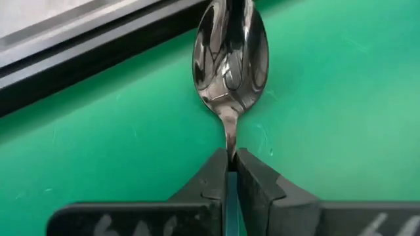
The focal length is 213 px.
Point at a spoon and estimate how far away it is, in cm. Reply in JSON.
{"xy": [229, 65], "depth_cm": 10.9}
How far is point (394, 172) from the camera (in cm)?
10.7
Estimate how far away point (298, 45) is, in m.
0.133
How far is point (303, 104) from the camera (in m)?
0.120
